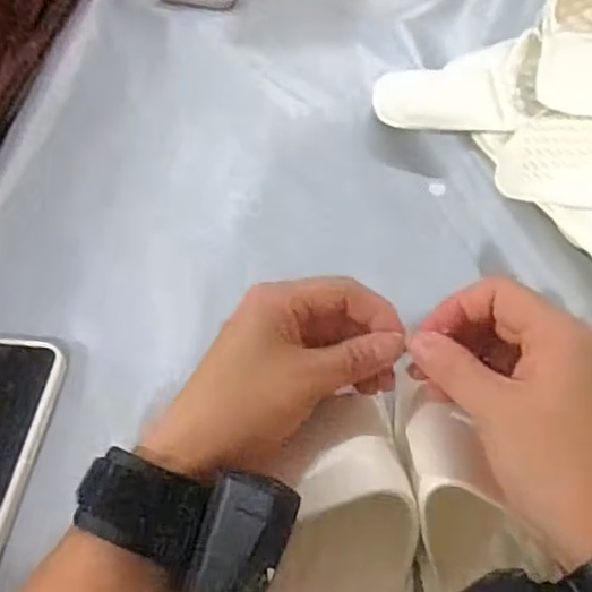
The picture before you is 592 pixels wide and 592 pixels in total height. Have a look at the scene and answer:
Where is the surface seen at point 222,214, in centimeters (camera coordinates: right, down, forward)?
(-5.3, -5.9, 50.7)

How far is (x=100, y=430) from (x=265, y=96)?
313 mm

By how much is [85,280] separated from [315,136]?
8.37 inches

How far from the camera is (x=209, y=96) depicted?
1.934 feet

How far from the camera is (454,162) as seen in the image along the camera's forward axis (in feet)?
1.722

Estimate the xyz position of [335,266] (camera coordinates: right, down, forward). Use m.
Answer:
(0.028, -0.021, 0.490)

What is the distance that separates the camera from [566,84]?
0.461m

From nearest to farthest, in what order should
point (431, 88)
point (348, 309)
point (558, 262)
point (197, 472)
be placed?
1. point (197, 472)
2. point (348, 309)
3. point (558, 262)
4. point (431, 88)

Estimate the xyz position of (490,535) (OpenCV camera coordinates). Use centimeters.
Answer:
(9.6, 11.8, 35.2)

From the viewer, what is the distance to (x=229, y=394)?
0.321 meters

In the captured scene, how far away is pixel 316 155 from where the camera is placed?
1.774 feet

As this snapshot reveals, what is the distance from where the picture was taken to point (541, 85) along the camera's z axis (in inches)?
18.30

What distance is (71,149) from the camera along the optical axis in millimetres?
512

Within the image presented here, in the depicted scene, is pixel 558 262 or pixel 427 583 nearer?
pixel 427 583

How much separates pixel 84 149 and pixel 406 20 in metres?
0.334

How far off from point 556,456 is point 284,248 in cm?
25.3

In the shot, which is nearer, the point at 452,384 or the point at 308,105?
the point at 452,384

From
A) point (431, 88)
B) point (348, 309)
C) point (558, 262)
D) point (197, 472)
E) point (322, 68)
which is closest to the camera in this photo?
point (197, 472)

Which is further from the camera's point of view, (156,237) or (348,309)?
(156,237)

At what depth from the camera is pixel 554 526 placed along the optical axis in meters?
0.289

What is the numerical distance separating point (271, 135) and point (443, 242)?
0.164 meters

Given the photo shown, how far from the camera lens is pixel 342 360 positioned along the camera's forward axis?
1.113ft

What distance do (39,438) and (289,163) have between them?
26.8 centimetres
